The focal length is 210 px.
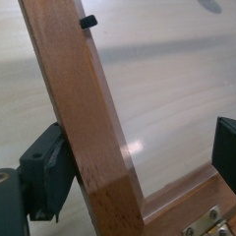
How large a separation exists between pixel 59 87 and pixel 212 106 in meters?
0.182

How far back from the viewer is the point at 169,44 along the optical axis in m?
0.248

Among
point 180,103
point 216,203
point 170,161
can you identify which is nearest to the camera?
point 216,203

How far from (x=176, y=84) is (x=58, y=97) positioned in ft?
0.537

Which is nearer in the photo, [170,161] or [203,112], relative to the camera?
[170,161]

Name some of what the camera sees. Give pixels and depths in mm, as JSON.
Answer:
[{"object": "pane", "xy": [211, 74], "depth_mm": 244}, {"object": "small dark clip", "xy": [89, 21], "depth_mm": 82}, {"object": "rail", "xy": [84, 122], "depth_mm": 78}, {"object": "metal hinge", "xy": [203, 226], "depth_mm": 86}]

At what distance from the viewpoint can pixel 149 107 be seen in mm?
188

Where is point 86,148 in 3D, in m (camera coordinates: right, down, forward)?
(-0.011, 0.011, 0.077)

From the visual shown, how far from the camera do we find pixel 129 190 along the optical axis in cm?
8.1

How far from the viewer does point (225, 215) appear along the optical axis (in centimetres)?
9.2

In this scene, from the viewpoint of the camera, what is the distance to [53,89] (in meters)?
0.075

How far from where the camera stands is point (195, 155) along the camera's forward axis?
0.576ft

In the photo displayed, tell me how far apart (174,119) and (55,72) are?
0.446 ft

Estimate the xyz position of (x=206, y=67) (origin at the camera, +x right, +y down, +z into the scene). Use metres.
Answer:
(0.106, -0.060, 0.249)

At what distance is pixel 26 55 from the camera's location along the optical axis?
177 millimetres

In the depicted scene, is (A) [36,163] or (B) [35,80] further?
(B) [35,80]

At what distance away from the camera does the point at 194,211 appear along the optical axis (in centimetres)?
9.0
